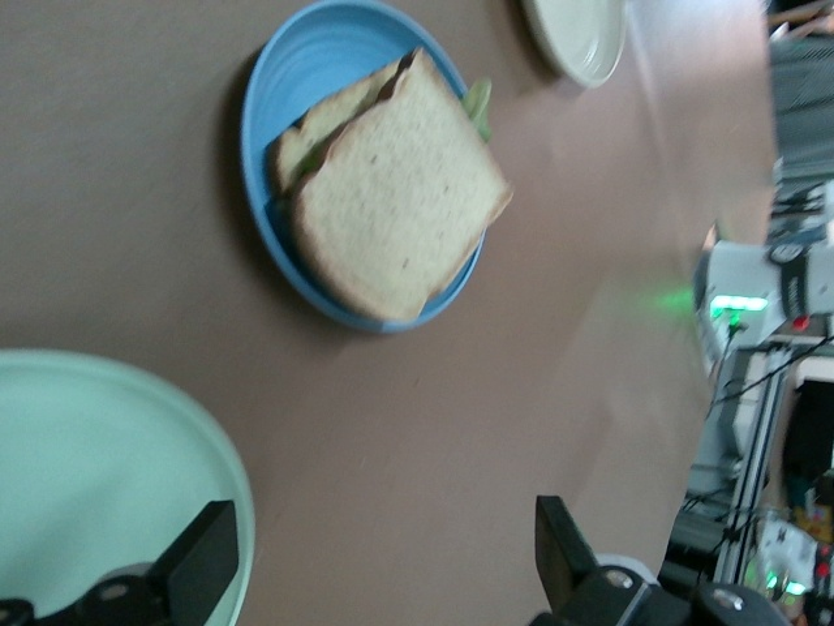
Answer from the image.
> How far is the plate at (x=331, y=44) laterally from where the fingertips are? [inches] Reply in plain English.
To line the gripper up with the plate at (x=331, y=44), it needs to move 1.8in left.
> depth from camera for the plate at (x=331, y=44)
[inches] Reply in plain English.
Along the camera's viewing axis, the plate at (x=331, y=44) is 12.2in out.
> Could you work out the full three-part move from my fingertips to the bread slice at (x=407, y=189)? [inches] Reply in plain English.
For the tool tip to get to the bread slice at (x=407, y=189), move it 0.0in right, 5.1in up and 6.7in forward.
> How much do I need to move up or down, in my own frame, to center the gripper on the plate at (x=331, y=44)? [inches] Reply in plain English.
Seen from the wrist camera, the plate at (x=331, y=44) sits off the gripper axis vertically, at 8.5in up.
